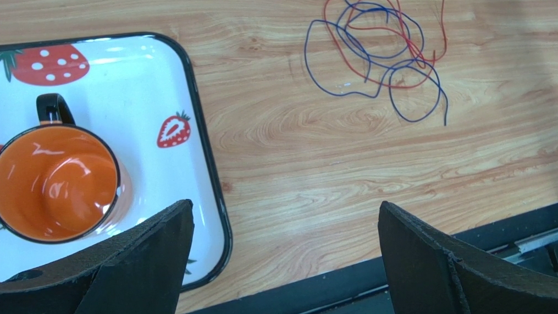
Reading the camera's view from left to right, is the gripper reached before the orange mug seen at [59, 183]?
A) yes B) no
B
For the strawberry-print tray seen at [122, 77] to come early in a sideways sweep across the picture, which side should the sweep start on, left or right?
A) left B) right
A
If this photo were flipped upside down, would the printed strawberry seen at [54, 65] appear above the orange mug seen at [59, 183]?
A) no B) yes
A
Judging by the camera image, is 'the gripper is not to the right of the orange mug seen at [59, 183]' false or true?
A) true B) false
B
